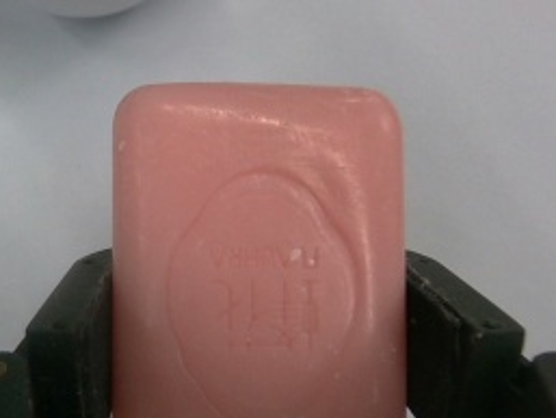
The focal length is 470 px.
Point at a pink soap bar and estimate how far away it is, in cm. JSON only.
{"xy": [260, 247], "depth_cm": 8.0}
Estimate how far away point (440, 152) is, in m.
0.165
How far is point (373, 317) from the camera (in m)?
0.080
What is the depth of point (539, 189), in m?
0.165
